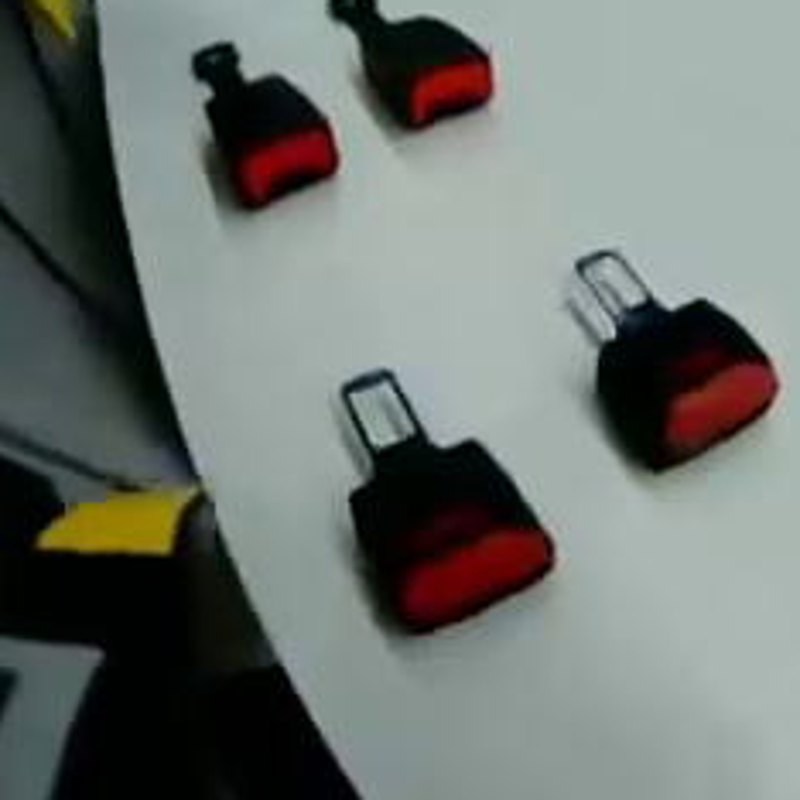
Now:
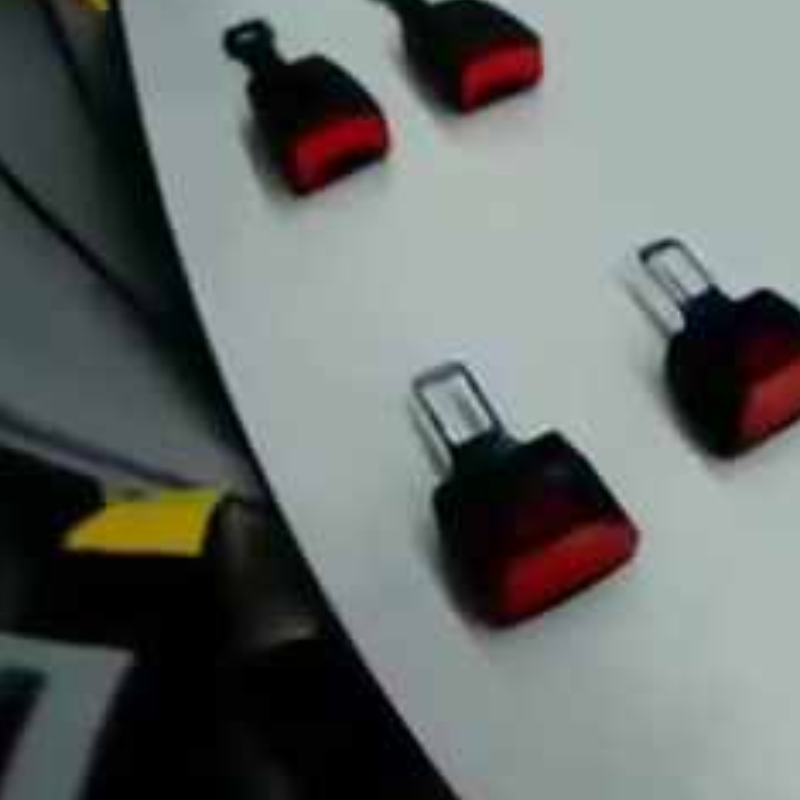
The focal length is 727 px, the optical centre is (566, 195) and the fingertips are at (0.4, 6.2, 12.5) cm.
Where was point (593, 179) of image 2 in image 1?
[543, 192]
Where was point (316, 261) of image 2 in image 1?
[265, 273]
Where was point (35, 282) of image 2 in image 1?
[5, 291]
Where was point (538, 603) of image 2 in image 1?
[454, 611]
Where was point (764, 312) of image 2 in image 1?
[697, 323]
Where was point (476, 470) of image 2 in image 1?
[395, 475]
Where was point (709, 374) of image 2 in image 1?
[637, 385]
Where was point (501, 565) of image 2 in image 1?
[415, 571]
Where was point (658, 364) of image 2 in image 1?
[590, 376]
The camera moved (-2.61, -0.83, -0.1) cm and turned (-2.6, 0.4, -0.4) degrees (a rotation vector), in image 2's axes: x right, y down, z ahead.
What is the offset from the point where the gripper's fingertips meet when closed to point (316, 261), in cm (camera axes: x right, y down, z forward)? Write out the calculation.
Match in image 1: (265, 273)
Lens distortion: too large to triangulate
Estimated depth ≈ 28.1 cm
Right of the camera ≈ -10.1 cm
Down from the camera ≈ 2.7 cm
Offset = (right, down, depth) - fingertips = (-10.1, 2.7, 28.1) - (0.4, 6.2, 12.5) = (-10.5, -3.5, 15.6) cm
If I closed now, would that point be between the fingertips? no
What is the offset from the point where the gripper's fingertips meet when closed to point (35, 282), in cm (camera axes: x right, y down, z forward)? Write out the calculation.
Match in image 1: (5, 291)
Lens distortion: too large to triangulate
Estimated depth ≈ 19.0 cm
Right of the camera ≈ -17.3 cm
Down from the camera ≈ 2.8 cm
Offset = (right, down, depth) - fingertips = (-17.3, 2.8, 19.0) - (0.4, 6.2, 12.5) = (-17.7, -3.4, 6.5) cm
If I closed now, would that point be between the fingertips? no
